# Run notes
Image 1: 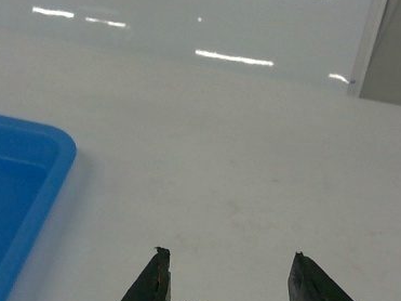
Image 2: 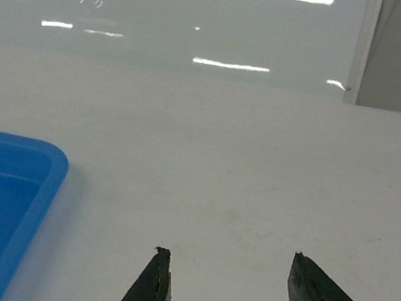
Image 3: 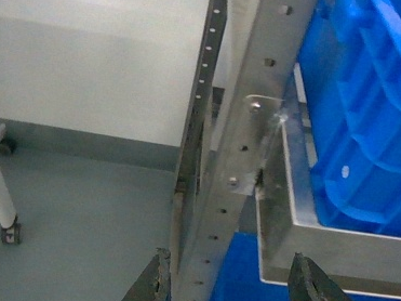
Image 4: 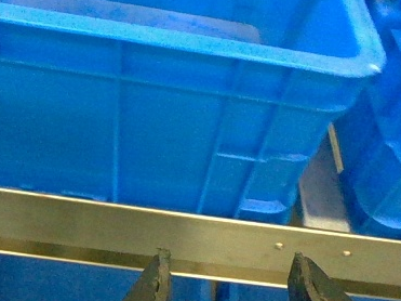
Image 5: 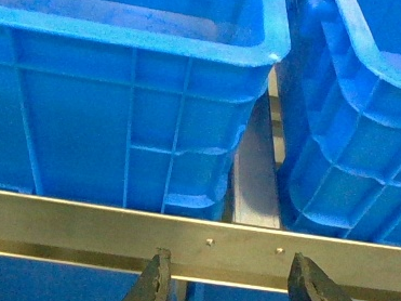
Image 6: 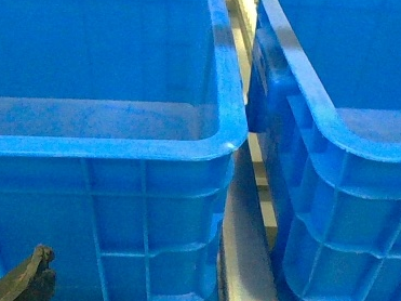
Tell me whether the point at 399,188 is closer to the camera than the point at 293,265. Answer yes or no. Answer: Yes.
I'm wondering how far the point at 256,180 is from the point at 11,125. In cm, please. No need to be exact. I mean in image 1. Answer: 23
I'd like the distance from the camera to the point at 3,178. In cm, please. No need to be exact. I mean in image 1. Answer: 36
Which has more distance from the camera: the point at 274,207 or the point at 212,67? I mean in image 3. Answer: point at 212,67
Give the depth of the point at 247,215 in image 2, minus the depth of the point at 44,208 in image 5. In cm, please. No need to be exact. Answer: 8
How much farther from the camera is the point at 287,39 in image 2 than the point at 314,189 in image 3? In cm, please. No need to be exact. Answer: 21
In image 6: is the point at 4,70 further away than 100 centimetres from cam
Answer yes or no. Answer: No.
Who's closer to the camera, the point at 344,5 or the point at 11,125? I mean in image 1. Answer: point at 11,125
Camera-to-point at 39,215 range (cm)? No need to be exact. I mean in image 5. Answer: 32
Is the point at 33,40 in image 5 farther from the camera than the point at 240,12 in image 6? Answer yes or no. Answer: No.
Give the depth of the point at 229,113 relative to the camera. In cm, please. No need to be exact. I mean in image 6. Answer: 24
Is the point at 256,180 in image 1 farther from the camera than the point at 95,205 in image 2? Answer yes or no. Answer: Yes.
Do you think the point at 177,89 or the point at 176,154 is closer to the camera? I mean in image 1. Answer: point at 176,154
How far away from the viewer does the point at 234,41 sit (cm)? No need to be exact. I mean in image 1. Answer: 59
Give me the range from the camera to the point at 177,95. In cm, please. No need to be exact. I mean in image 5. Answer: 25
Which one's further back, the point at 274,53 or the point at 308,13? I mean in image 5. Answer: point at 308,13
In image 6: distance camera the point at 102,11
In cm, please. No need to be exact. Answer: 47
